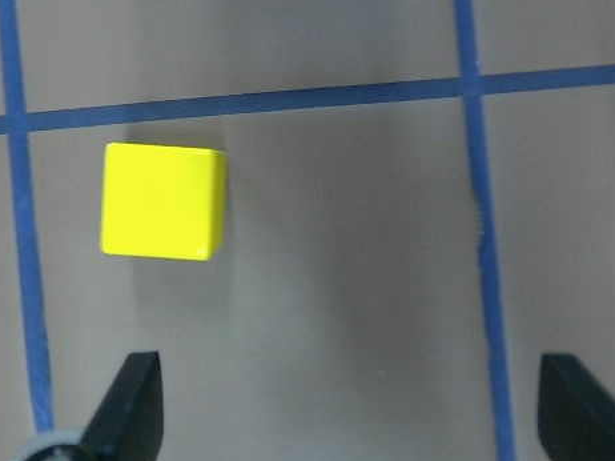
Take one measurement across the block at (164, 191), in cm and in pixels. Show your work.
Real span ~ 5.0 cm
Edges: (160, 259), (167, 146)
Span in the image = sqrt((167 - 160)**2 + (259 - 146)**2) = 113 px
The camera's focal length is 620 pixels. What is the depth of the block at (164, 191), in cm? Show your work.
Depth = focal length * real span / span in the image = 620 * 5.0 / 113 = 27.4 cm
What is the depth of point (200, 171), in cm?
27.2
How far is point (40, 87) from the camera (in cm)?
32.0
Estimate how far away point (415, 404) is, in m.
0.32
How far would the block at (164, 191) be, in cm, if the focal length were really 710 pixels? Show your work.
Depth = focal length * real span / span in the image = 710 * 5.0 / 113 = 31.4 cm
